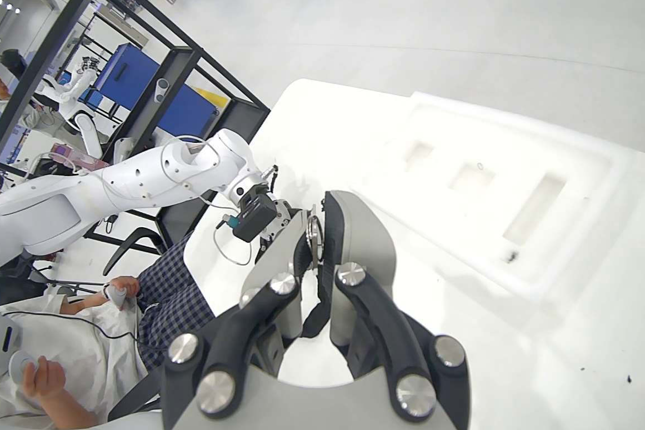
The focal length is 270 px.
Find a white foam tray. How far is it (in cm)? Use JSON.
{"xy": [510, 193], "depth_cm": 33.3}
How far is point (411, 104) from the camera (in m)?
0.449
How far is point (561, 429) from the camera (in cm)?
25.0
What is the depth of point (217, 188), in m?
0.468
